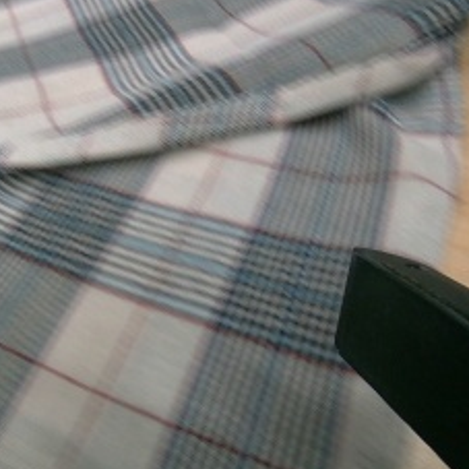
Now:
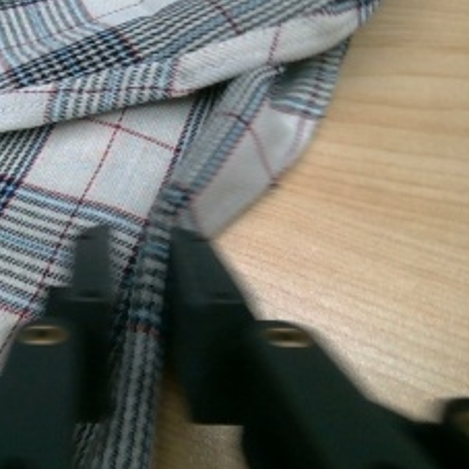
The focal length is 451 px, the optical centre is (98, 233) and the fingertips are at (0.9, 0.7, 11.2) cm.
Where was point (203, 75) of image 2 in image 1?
[300, 107]
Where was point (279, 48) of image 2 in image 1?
[365, 82]
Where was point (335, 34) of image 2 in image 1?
[417, 69]
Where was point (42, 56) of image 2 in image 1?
[156, 92]
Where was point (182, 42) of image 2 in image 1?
[280, 78]
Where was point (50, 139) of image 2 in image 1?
[166, 163]
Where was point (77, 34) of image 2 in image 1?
[184, 74]
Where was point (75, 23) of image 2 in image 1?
[180, 65]
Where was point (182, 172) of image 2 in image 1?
[293, 190]
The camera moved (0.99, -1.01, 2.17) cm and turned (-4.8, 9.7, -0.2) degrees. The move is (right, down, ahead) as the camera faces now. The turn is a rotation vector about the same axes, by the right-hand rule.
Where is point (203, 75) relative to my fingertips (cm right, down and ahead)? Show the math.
Match in image 1: (300, 107)
Lens distortion: small
Without the rotation = (300, 107) rotated by (4.8, -9.7, 0.2) degrees = (218, 74)
Parallax in x = 218 − 203 = 15 px
Pixels from centre = 218 − 98 = 120 px
Depth = (focal length × move right − pixels from centre × move ahead) / parallax = (451 × 0.99 − 120 × 2.17) / 15 = (446.49 − 260.4) / 15 = 186.09 / 15 = 12.4 cm
Right of the camera = (x − centre x) × depth / focal length = (203 − 98) × 12.4 / 451 = 2.9 cm
Down from the camera = (y − centre y) × depth / focal length = (75 − 233) × 12.4 / 451 = -4.3 cm
Offset = (right, down, depth) − fingertips = (2.9, -4.3, 12.4) − (0.9, 0.7, 11.2) = (2.0, -5.0, 1.2) cm
Is that point where the fingertips would close? no
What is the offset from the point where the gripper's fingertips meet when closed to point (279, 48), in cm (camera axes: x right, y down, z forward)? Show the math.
Match in image 1: (365, 82)
Lens distortion: small
Without the rotation = (365, 82) rotated by (4.8, -9.7, 0.2) degrees = (277, 54)
Parallax in y = 54 − 48 = 6 px, too small to triangulate
Depth ≈ 13.2 cm
Right of the camera = (x − centre x) × depth / focal length = (279 − 98) × 13.2 / 451 = 5.3 cm
Down from the camera = (y − centre y) × depth / focal length = (48 − 233) × 13.2 / 451 = -5.4 cm
Offset = (right, down, depth) − fingertips = (5.3, -5.4, 13.2) − (0.9, 0.7, 11.2) = (4.4, -6.1, 2.0) cm
Is that point where the fingertips would close? no
